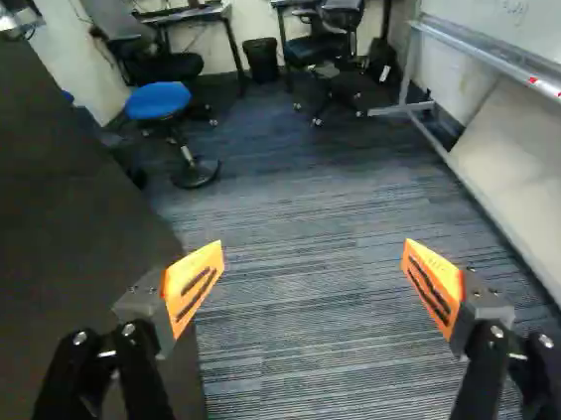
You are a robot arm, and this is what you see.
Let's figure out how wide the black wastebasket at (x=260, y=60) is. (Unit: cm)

32.0 centimetres

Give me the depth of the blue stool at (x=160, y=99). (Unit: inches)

46.3 inches

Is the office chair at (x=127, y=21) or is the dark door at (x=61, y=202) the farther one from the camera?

The office chair

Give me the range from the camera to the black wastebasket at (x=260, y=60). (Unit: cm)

257.8 centimetres

